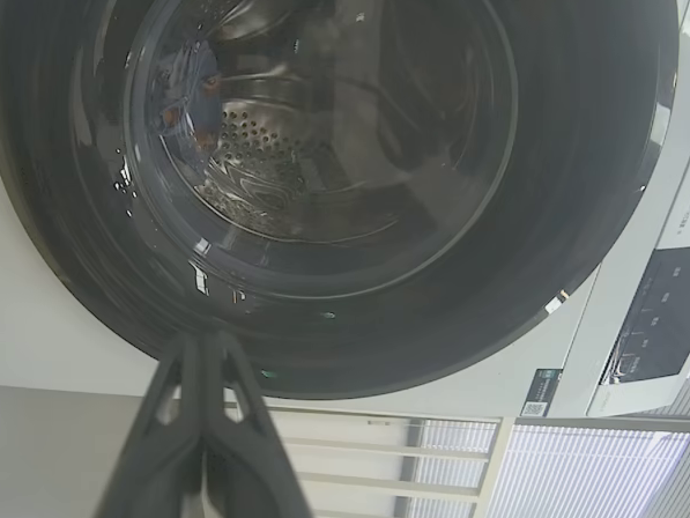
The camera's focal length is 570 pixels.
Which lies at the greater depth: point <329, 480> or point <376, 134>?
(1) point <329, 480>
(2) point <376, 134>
1
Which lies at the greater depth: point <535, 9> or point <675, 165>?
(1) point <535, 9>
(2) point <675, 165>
2
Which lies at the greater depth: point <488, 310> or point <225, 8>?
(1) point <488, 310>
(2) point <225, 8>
1
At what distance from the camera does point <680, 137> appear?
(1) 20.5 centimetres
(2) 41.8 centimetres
2
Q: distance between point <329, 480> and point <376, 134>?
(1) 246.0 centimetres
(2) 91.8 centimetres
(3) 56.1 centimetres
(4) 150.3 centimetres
4
